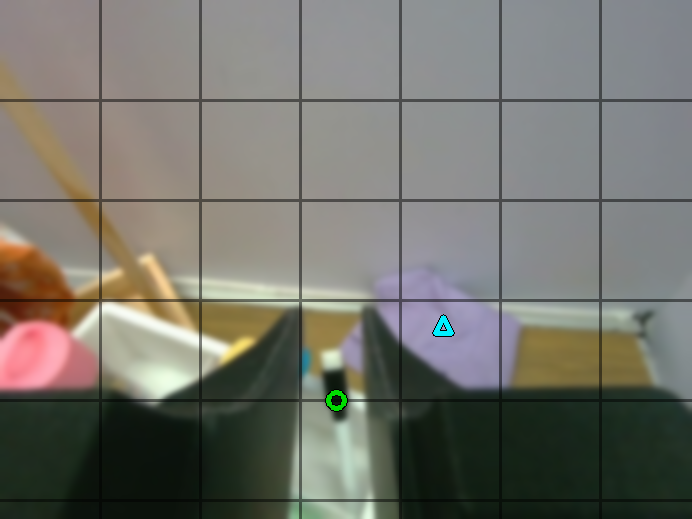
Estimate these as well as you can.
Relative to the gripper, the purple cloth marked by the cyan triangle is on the right.
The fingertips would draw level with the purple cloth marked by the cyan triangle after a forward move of 20.4 centimeters.
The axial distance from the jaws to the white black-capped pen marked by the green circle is 1.3 centimeters.
